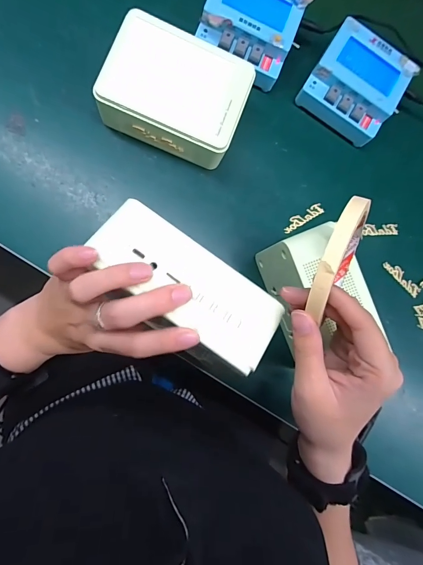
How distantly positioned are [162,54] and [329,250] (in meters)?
0.271

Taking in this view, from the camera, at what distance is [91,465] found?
0.644ft

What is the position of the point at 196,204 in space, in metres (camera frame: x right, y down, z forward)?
(-0.017, -0.090, 0.385)

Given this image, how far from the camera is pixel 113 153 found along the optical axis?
0.364 meters

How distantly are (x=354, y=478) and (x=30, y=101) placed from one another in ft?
1.516

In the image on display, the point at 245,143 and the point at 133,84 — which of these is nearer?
the point at 133,84

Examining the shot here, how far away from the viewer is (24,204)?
34.7 cm

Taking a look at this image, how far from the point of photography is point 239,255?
0.389m

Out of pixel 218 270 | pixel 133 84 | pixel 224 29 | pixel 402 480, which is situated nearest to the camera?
pixel 218 270

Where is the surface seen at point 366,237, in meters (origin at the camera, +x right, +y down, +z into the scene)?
(0.190, -0.055, 0.412)

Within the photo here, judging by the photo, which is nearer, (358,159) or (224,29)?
(224,29)

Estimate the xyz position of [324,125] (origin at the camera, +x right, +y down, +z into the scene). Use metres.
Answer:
(0.136, -0.190, 0.401)

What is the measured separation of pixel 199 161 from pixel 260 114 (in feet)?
0.344

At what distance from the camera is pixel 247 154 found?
1.283ft

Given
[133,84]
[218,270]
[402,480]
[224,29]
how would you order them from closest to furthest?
[218,270]
[133,84]
[224,29]
[402,480]

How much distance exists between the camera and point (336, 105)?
38.2cm

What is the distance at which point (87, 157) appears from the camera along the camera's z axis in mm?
360

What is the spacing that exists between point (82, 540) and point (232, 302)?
146mm

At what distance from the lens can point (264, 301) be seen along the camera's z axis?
0.231 meters

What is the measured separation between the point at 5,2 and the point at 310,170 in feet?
1.271

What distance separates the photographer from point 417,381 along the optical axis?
0.408m

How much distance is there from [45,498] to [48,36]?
43.4cm
